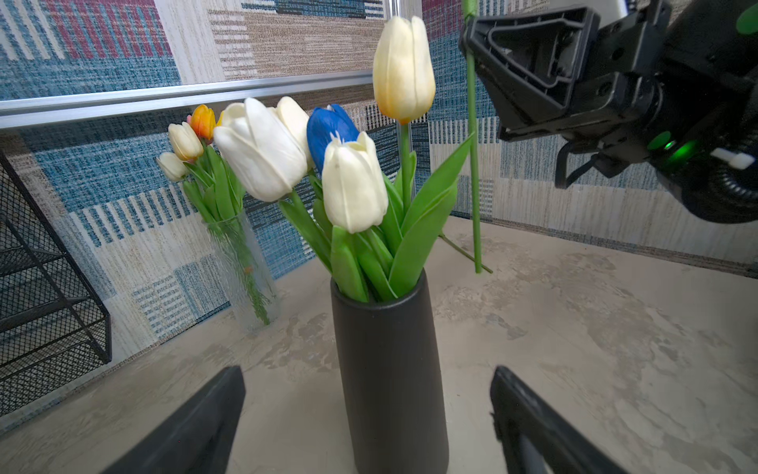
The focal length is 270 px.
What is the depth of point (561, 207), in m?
0.621
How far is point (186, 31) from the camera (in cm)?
45.6
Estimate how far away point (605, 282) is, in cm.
45.3
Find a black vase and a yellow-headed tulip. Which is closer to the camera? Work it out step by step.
Black vase: pixel (388, 354), depth ≈ 17.8 cm
Yellow-headed tulip: pixel (404, 73), depth ≈ 12.7 cm
Depths: 12.7 < 17.8
Closer to the camera: yellow-headed tulip
